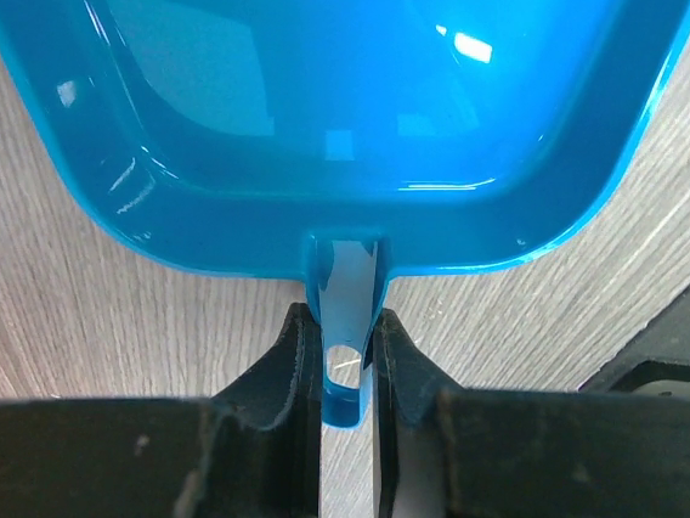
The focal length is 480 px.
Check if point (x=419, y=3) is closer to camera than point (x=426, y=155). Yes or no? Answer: yes
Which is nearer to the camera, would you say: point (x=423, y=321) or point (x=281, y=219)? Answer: point (x=281, y=219)
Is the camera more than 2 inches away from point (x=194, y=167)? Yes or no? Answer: yes
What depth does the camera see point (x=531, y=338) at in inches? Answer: 7.0 inches
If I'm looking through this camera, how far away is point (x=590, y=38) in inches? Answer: 4.0 inches
